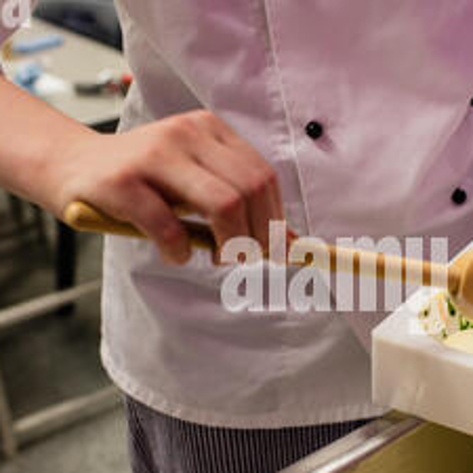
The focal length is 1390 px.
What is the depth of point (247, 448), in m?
0.948
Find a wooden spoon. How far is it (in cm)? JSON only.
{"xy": [335, 253], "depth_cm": 71.7}
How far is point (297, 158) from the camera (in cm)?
86.9
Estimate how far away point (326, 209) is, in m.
0.883
